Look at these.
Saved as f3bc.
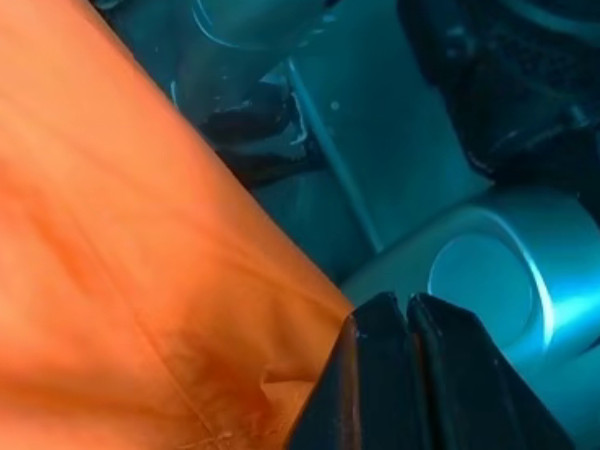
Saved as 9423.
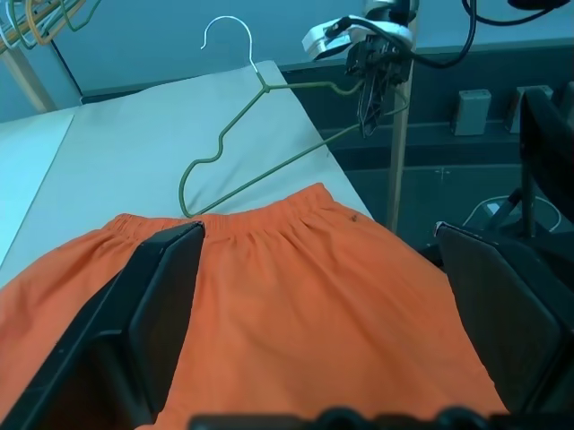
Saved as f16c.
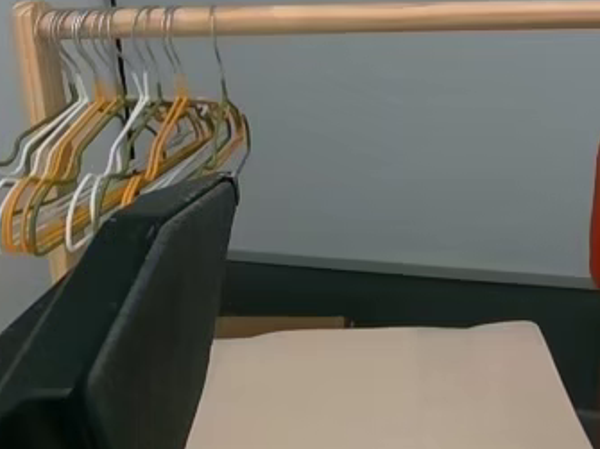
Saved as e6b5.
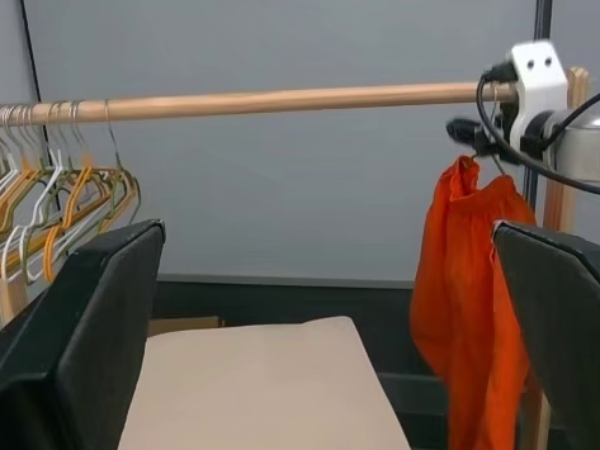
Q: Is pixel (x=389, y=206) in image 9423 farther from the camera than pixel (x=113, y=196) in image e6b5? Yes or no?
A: Yes
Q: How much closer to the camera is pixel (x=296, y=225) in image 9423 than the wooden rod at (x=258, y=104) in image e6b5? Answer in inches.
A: 12.2 inches
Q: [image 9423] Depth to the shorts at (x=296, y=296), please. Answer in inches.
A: About 10.8 inches
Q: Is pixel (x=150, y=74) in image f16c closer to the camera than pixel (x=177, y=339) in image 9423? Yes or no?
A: No
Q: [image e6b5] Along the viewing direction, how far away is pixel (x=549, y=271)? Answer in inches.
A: About 3.4 inches
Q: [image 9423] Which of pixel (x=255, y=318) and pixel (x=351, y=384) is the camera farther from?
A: Pixel (x=255, y=318)
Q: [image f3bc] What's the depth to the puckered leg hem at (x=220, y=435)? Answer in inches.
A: About 4.0 inches
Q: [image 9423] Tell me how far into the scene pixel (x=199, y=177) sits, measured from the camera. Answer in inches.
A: About 17.7 inches
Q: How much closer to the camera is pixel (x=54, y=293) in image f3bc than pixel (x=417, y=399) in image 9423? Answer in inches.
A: 3.7 inches
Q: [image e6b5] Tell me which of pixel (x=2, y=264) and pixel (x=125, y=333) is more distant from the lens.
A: Pixel (x=2, y=264)
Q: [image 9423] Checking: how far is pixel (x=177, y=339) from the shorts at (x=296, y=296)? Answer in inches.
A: About 7.9 inches
